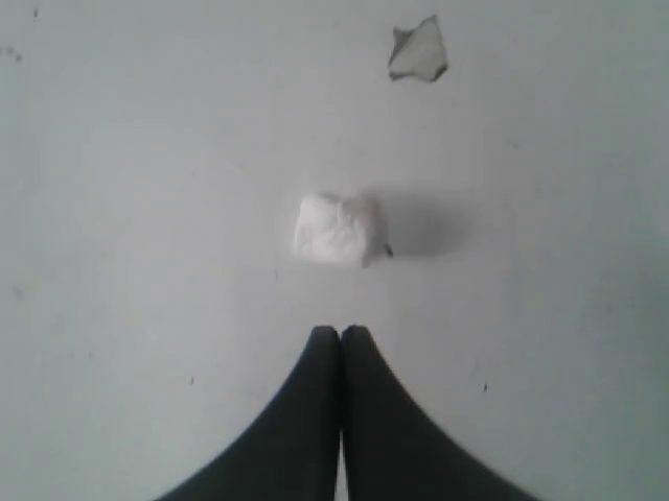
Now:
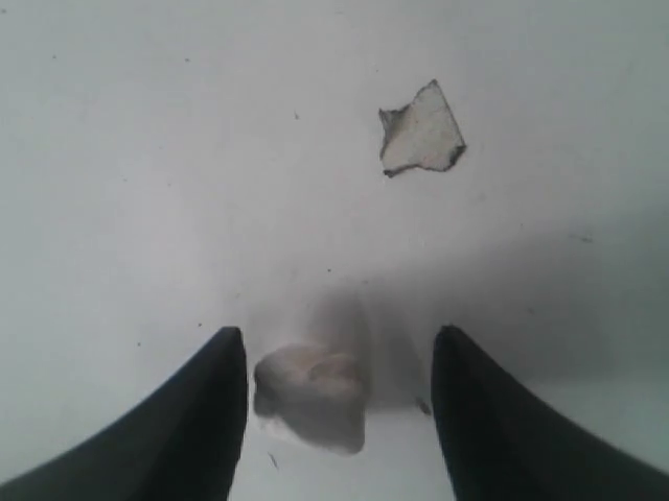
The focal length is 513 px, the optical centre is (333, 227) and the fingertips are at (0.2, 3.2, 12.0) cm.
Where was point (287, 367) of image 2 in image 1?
[325, 202]
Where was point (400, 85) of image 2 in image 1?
[410, 13]
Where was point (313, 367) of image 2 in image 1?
[343, 203]
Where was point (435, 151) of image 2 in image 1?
[426, 66]
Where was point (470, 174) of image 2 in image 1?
[448, 86]
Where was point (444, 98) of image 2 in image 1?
[439, 29]
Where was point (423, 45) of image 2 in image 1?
out of view
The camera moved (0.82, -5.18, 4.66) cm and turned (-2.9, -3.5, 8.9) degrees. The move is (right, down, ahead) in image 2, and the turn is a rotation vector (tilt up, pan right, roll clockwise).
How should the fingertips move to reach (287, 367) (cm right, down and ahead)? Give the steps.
In image 1: (325, 202)
Lens distortion: small
Without the rotation = (325, 202) rotated by (2.9, 3.5, -8.9) degrees = (350, 175)
Shift in y = 175 - 367 = -192 px
Pixels from centre = 175 - 227 = -52 px
Depth = (focal length * move down - pixels from centre * move ahead) / shift = (513 * (-5.18) - (-52) * 4.66) / (-192) = (-2657.34 - (-242.32)) / (-192) = -2415.02 / (-192) = 12.6 cm
Right of the camera = (x - centre x) * depth / focal length = (287 - 333) * 12.6 / 513 = -1.1 cm
Down from the camera = (y - centre y) * depth / focal length = (367 - 227) * 12.6 / 513 = 3.4 cm
Offset = (right, down, depth) - fingertips = (-1.1, 3.4, 12.6) - (0.2, 3.2, 12.0) = (-1.3, 0.2, 0.6) cm
Would the fingertips close on that exact spot? maybe
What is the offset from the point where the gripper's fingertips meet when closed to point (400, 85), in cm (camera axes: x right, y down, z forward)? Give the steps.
In image 1: (410, 13)
Lens distortion: small
Without the rotation = (410, 13) rotated by (2.9, 3.5, -8.9) degrees = (407, -32)
Shift in y = -32 - 85 = -117 px
Pixels from centre = -32 - 227 = -259 px
Depth = (focal length * move down - pixels from centre * move ahead) / shift = (513 * (-5.18) - (-259) * 4.66) / (-117) = (-2657.34 - (-1206.94)) / (-117) = -1450.4 / (-117) = 12.4 cm
Right of the camera = (x - centre x) * depth / focal length = (400 - 333) * 12.4 / 513 = 1.6 cm
Down from the camera = (y - centre y) * depth / focal length = (85 - 227) * 12.4 / 513 = -3.4 cm
Offset = (right, down, depth) - fingertips = (1.6, -3.4, 12.4) - (0.2, 3.2, 12.0) = (1.4, -6.6, 0.4) cm
Would the fingertips close on that exact spot? no
